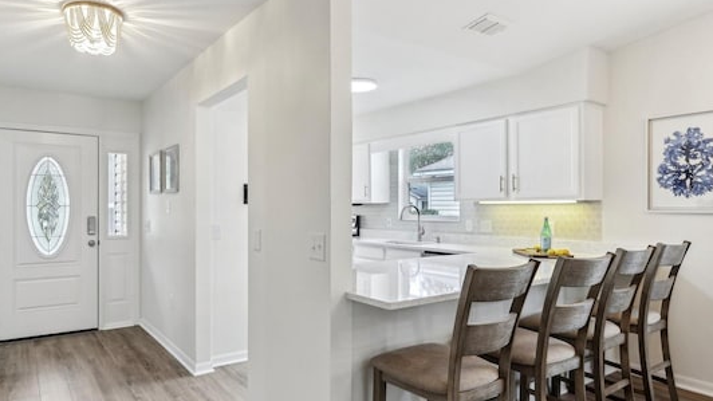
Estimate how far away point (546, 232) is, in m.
3.766
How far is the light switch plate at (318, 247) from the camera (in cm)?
219.9
